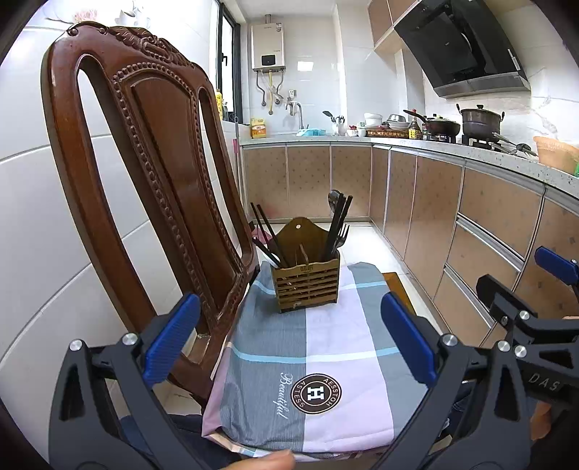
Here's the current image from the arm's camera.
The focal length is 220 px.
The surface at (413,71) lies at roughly 1425 mm from the camera.
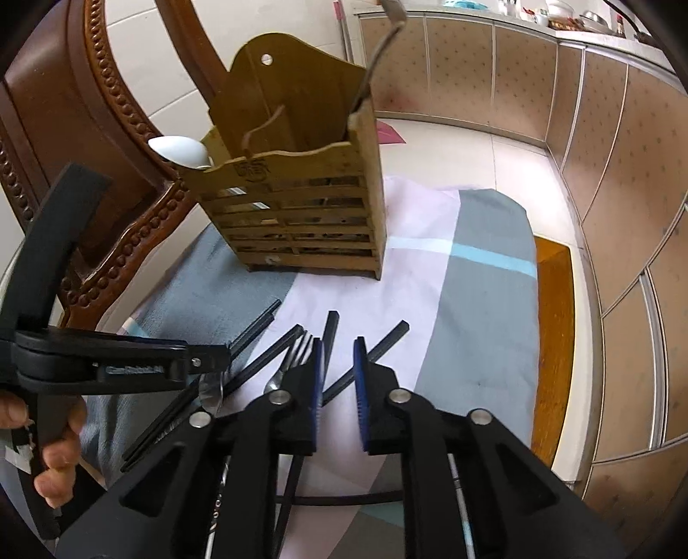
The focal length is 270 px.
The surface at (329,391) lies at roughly 174 mm from the camera.
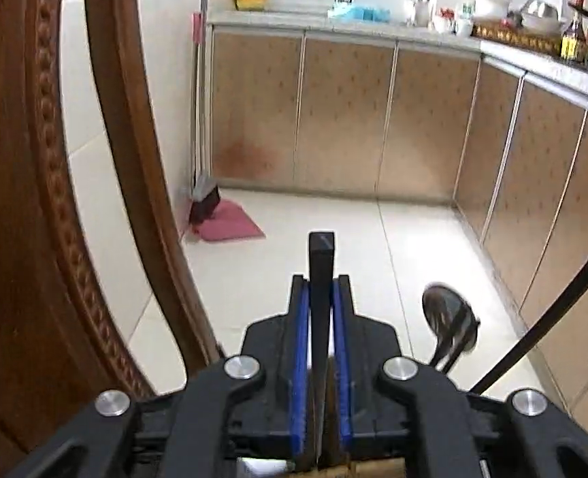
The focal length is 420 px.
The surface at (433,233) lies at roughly 1698 mm from the camera.
